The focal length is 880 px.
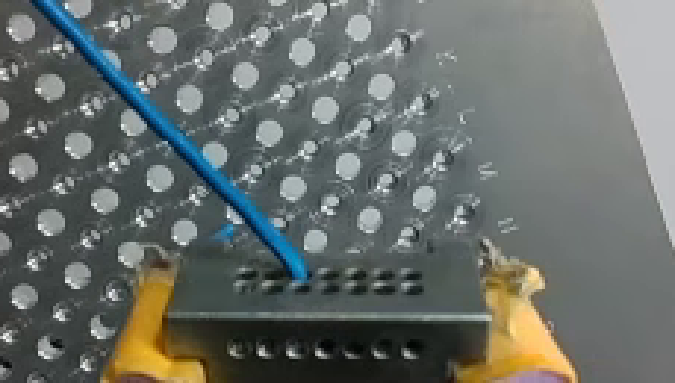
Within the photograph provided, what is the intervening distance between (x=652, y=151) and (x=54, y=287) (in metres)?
0.236

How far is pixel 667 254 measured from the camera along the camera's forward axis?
342mm

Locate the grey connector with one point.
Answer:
(322, 304)

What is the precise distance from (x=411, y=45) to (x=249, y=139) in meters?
0.067

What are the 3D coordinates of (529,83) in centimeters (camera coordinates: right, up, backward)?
(6.9, 3.9, -32.6)

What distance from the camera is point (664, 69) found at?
34.8cm

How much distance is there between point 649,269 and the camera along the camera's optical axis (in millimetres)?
342

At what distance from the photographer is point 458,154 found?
12.96 inches

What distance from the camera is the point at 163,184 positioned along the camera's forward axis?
32.7 centimetres

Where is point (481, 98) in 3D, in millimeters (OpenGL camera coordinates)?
(52, 33, -326)

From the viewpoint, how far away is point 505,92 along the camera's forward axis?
32.6 cm

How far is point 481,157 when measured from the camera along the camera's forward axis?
330mm

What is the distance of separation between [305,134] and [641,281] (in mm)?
141

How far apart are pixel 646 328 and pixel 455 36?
0.445ft

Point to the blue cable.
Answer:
(128, 95)

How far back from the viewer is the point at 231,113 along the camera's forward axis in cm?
32.4
